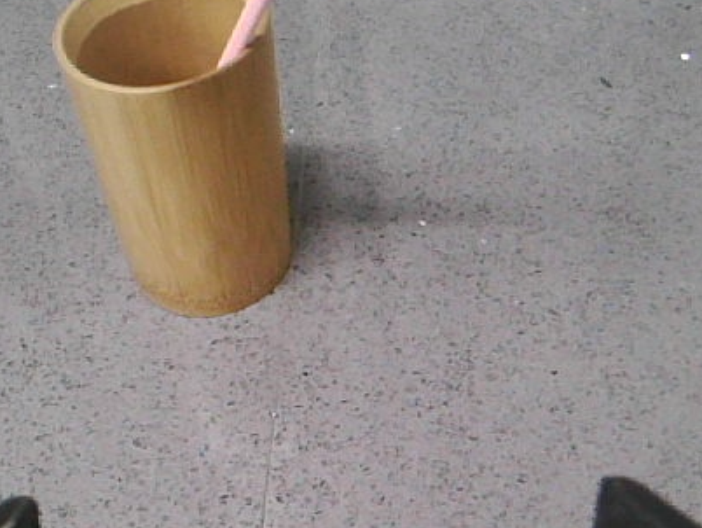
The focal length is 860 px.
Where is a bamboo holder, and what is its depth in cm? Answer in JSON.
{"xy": [184, 132], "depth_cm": 31.2}
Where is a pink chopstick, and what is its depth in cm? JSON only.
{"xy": [245, 32], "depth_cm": 30.3}
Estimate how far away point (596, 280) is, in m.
0.40
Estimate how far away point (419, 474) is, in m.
0.34
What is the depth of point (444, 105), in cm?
48.9
